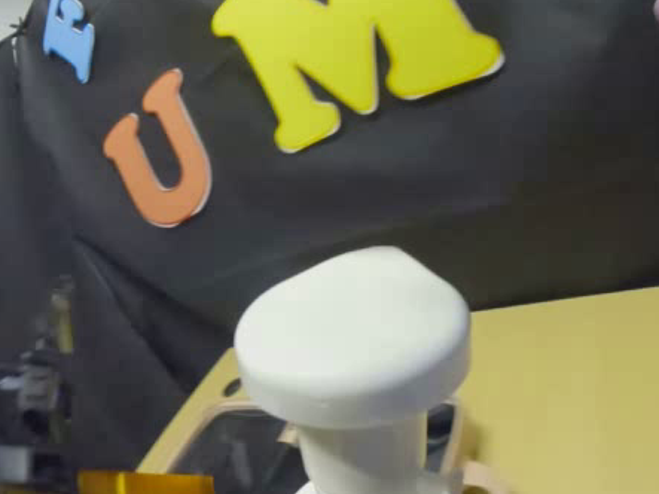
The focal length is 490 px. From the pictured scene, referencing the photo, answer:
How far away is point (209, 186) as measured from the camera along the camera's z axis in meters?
0.812

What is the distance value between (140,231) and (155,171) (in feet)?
0.408

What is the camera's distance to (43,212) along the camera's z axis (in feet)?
2.687

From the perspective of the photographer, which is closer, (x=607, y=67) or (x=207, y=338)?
(x=607, y=67)

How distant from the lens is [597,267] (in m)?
0.658

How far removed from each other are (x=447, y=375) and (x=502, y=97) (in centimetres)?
63.5

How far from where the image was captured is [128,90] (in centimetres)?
75.2

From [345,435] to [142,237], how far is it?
850mm

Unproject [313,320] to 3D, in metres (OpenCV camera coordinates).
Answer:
(-0.002, 0.011, 0.066)

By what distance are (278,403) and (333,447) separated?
12mm

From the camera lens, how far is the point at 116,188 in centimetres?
80.9

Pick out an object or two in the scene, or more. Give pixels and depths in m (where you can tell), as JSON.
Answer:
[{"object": "white pump bottle", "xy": [372, 456], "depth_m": 0.064}, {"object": "suitcase", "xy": [259, 467]}]

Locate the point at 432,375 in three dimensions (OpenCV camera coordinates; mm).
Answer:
(13, 18, 58)

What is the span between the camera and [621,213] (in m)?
0.608

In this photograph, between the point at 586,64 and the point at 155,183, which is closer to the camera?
the point at 586,64

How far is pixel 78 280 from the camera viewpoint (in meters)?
0.861

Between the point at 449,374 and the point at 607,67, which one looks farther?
the point at 607,67

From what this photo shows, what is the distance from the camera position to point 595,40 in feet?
1.656
